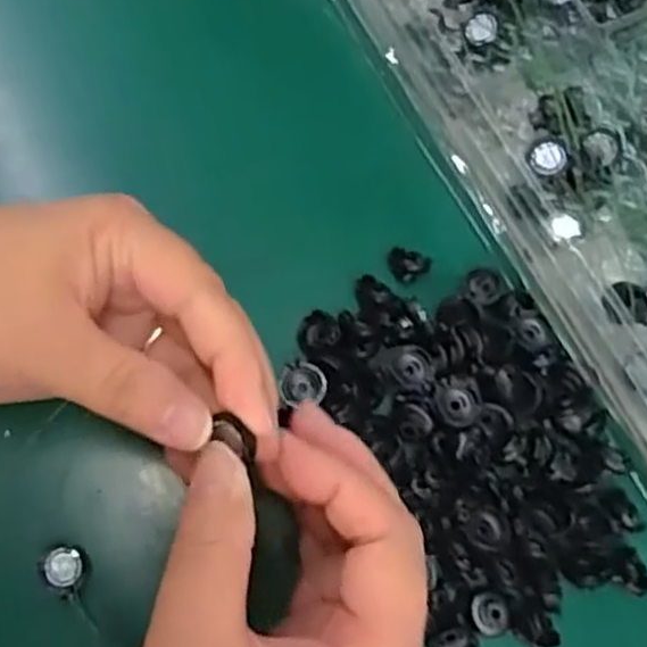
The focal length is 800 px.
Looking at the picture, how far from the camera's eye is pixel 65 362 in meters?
0.200

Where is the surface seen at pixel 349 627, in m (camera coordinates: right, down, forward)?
(0.005, 0.072, 0.197)

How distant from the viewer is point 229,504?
0.203 m

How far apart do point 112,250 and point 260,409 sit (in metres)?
0.060

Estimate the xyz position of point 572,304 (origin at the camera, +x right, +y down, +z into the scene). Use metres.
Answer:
(0.093, -0.008, 0.319)

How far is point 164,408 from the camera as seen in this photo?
0.207 metres

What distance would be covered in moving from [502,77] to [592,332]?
105 millimetres

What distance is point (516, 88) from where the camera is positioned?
1.046 feet

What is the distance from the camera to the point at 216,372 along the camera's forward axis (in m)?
0.210

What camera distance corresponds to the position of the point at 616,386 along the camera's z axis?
31.5cm

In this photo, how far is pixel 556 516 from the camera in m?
0.291

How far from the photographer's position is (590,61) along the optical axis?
32.9cm

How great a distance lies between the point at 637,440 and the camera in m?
0.313

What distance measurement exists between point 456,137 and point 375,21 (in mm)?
61

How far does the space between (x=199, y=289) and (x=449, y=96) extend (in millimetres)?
166

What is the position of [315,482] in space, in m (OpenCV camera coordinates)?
(-0.003, 0.042, 0.216)
